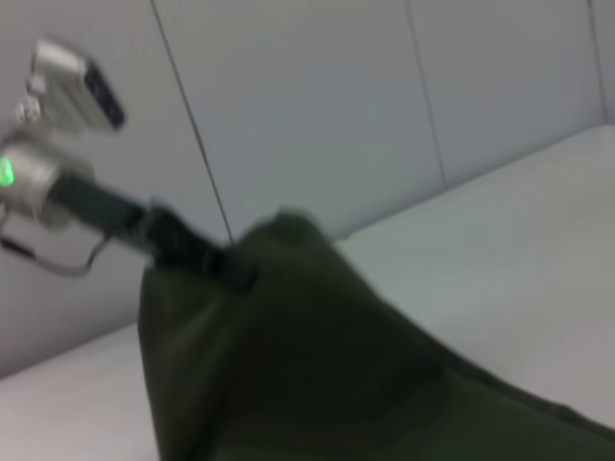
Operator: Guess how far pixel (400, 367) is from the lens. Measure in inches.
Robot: 16.8 in.
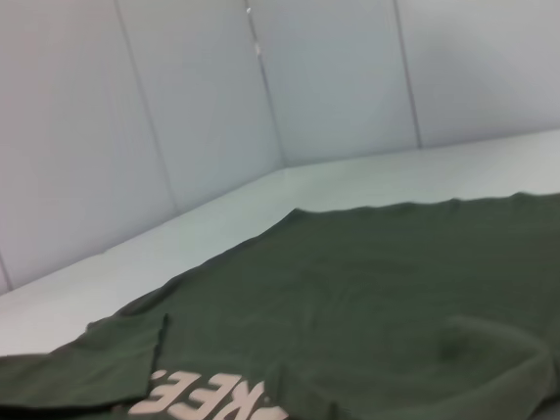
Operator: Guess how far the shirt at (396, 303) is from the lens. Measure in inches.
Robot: 20.6 in.
